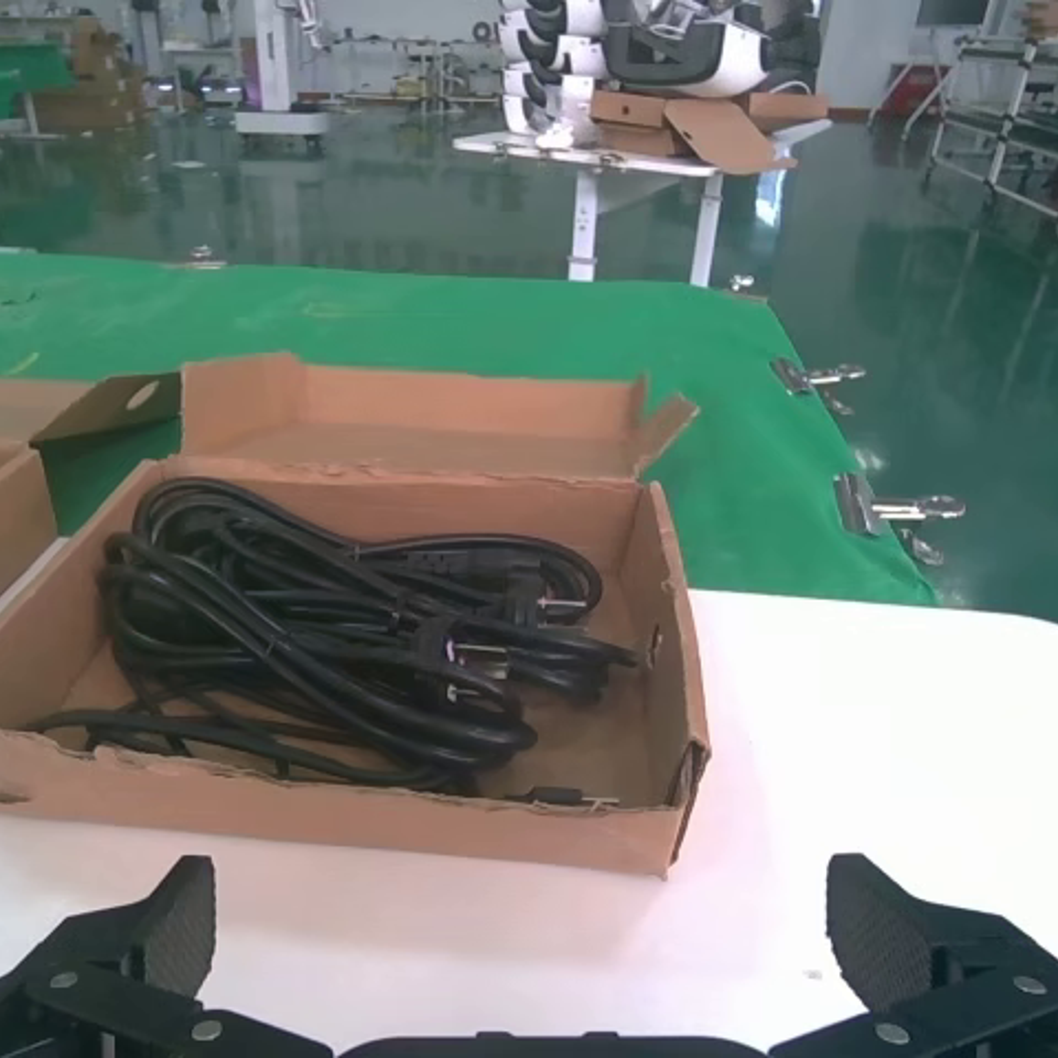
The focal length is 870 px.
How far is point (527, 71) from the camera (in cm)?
167.7
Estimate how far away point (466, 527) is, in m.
0.417
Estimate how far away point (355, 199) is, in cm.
396.9
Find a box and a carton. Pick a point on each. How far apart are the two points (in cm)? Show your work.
Box: pixel (362, 486), depth: about 41.2 cm
Carton: pixel (715, 131), depth: about 158.6 cm
Difference across the image: about 87.8 cm
Depth difference = 158.6 - 41.2 = 117.4 cm
Distance = sqrt(difference across the image^2 + depth difference^2) = sqrt(87.8^2 + 117.4^2) = 146.6 cm
